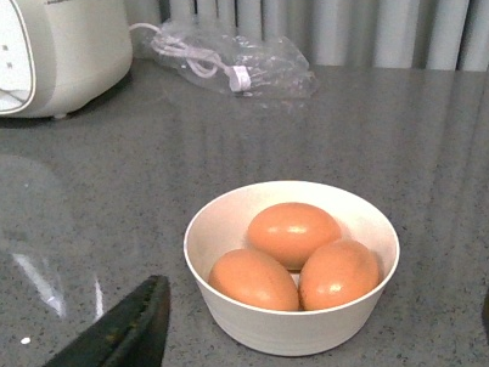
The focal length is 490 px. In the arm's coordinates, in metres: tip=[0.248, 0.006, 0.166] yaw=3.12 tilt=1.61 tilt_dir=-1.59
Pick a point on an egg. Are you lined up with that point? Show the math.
Egg: at (341, 270)
Spot straight below the gripper: below the picture
Error right in the picture ≈ 0.020 m
Error up in the picture ≈ 0.121 m
Picture right, in the arm's axes = (cos(yaw), sin(yaw)) = (cos(3.12), sin(3.12)) = (-1.000, 0.022)
Picture up, in the arm's axes = (-sin(yaw), cos(yaw)) = (-0.022, -1.000)
Move = error right × picture right + error up × picture up = 0.020 × (-1.000, 0.022) + 0.121 × (-0.022, -1.000) = (-0.023, -0.121) m
Target = tip + move = (0.248, 0.006) + (-0.023, -0.121) = (0.225, -0.115) m
Length of the move = √((-0.023)² + (-0.121)²) = 0.123 m
Lined up (within 0.02 m)? 0.123 ≥ 0.02, so no
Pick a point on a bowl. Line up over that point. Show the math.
Bowl: at (215, 230)
Spot straight below the gripper: below the picture
Error right in the picture ≈ -0.051 m
Error up in the picture ≈ 0.168 m
Picture right, in the arm's axes = (cos(yaw), sin(yaw)) = (cos(3.12), sin(3.12)) = (-1.000, 0.022)
Picture up, in the arm's axes = (-sin(yaw), cos(yaw)) = (-0.022, -1.000)
Move = error right × picture right + error up × picture up = -0.051 × (-1.000, 0.022) + 0.168 × (-0.022, -1.000) = (0.047, -0.169) m
Target = tip + move = (0.248, 0.006) + (0.047, -0.169) = (0.295, -0.163) m
Length of the move = √(0.047² + (-0.169)²) = 0.175 m
Lined up already (within 0.02 m)? 0.175 ≥ 0.02, so no
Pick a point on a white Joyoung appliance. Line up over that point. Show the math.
White Joyoung appliance: at (10, 27)
Spot straight below the gripper: below the picture
Error right in the picture ≈ -0.254 m
Error up in the picture ≈ 0.367 m
Picture right, in the arm's axes = (cos(yaw), sin(yaw)) = (cos(3.12), sin(3.12)) = (-1.000, 0.022)
Picture up, in the arm's axes = (-sin(yaw), cos(yaw)) = (-0.022, -1.000)
Move = error right × picture right + error up × picture up = -0.254 × (-1.000, 0.022) + 0.367 × (-0.022, -1.000) = (0.246, -0.373) m
Target = tip + move = (0.248, 0.006) + (0.246, -0.373) = (0.494, -0.367) m
Length of the move = √(0.246² + (-0.373)²) = 0.447 m
Lined up already (within 0.02 m)? 0.447 ≥ 0.02, so no
